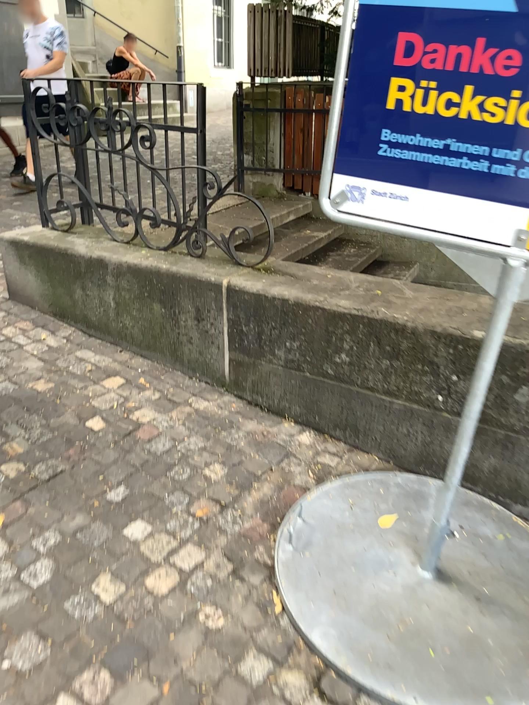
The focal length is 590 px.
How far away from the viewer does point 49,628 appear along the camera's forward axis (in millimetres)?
1578

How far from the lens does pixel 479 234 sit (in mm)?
1411

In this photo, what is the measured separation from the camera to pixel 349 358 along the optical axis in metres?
2.32

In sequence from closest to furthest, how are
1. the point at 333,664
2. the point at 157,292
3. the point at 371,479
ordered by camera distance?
the point at 333,664 → the point at 371,479 → the point at 157,292

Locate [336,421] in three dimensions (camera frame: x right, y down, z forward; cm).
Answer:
(30, 32, 245)

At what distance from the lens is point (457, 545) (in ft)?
6.31

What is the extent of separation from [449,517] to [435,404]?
1.34 feet

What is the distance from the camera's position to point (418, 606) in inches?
66.6

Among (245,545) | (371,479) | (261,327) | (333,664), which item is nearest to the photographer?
(333,664)

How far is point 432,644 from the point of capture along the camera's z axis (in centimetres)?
158

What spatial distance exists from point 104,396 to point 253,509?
95 cm

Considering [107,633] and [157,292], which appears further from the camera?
[157,292]

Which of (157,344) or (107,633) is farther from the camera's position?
(157,344)

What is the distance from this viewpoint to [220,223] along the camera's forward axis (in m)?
4.49

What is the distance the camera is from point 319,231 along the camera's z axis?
15.8ft

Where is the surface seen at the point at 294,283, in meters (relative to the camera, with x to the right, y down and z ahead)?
(0.13, -0.26, 2.50)

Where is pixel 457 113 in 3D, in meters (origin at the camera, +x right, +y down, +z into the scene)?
(0.45, -0.53, 1.35)

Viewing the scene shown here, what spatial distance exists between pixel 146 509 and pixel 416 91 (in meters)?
1.53

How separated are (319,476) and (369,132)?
1305 mm

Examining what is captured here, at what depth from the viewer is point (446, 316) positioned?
2.15 meters

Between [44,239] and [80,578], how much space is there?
6.77 ft

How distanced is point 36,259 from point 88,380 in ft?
3.13

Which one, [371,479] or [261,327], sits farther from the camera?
[261,327]
